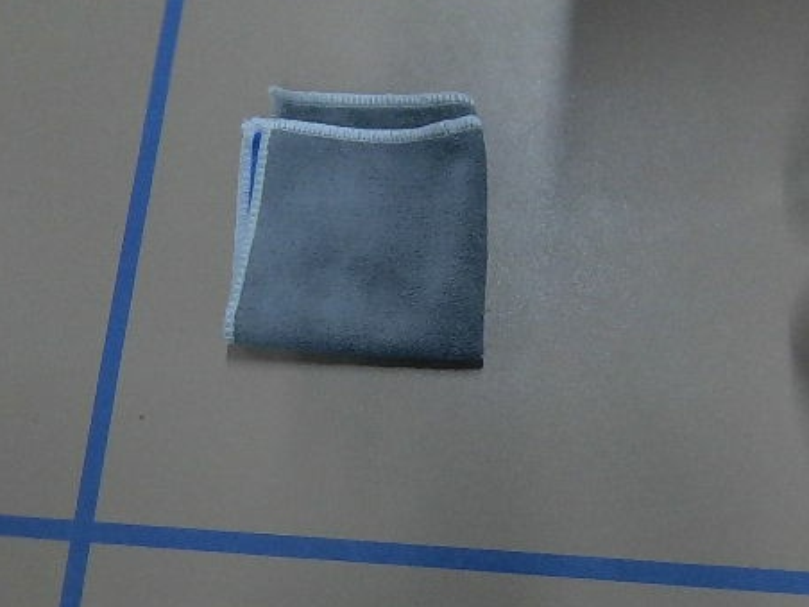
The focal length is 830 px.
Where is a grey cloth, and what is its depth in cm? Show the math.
Pixel: (362, 219)
Endpoints: (353, 358), (363, 95)
Size in pixels = √((363 - 353)² + (358 - 95)²) = 263 px
Real size ≈ 13.7 cm
Distance = focal length × real size / size in pixels = 830 × 13.7 / 263 = 43.2 cm
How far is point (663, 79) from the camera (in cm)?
41.7
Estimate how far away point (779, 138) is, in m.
0.405
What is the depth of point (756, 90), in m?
0.412
